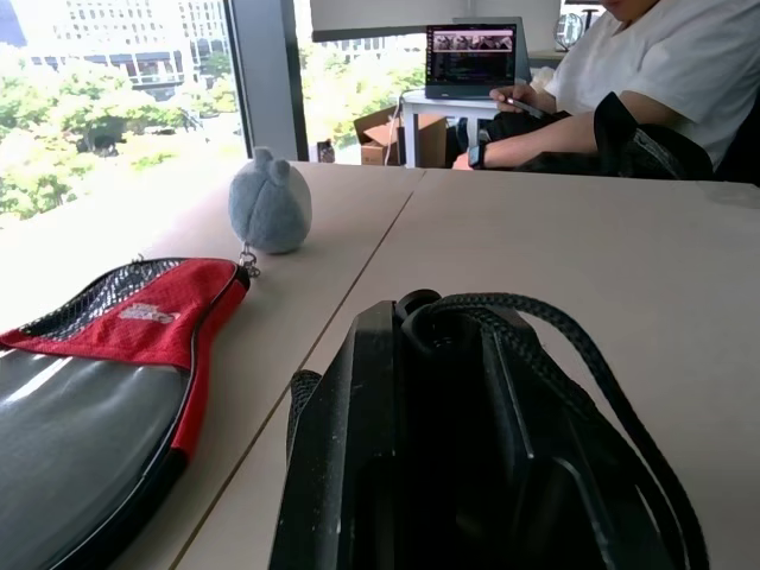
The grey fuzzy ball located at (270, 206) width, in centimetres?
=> The grey fuzzy ball located at (270, 206) has a width of 7.0 centimetres.
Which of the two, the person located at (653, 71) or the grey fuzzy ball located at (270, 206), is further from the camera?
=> Of the person located at (653, 71) and the grey fuzzy ball located at (270, 206), the one farther from the camera is the person.
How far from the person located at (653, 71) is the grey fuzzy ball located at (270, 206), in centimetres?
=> Measured in 3D, the distance from the grey fuzzy ball located at (270, 206) to the person located at (653, 71) is 74.6 centimetres.
